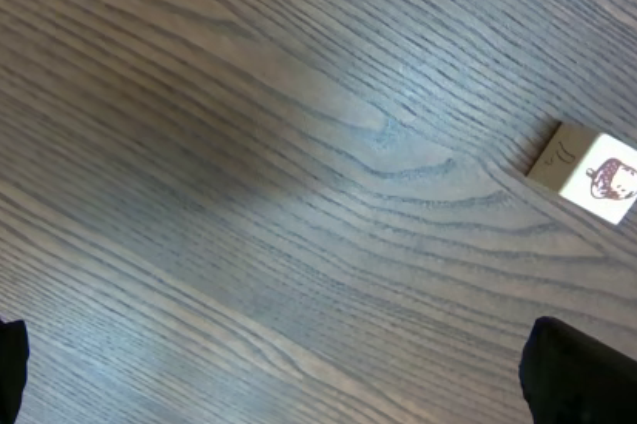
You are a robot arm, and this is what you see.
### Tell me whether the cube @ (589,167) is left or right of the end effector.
right

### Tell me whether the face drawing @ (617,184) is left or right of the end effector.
right

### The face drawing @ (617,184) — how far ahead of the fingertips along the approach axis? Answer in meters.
0.112

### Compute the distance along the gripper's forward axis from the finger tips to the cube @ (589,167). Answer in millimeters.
115

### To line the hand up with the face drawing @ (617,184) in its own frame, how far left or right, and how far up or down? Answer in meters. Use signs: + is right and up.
(0.151, -0.024)

